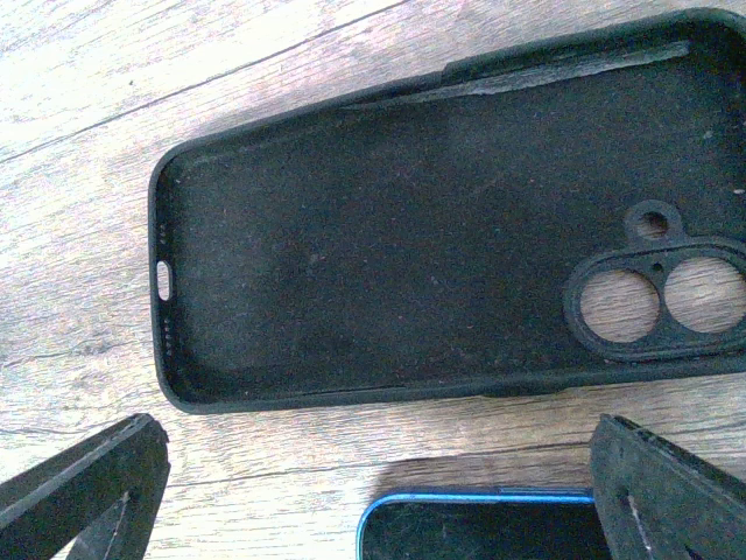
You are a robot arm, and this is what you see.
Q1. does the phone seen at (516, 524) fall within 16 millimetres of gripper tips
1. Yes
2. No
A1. 2

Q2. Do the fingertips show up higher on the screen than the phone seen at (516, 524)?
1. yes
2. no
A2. 1

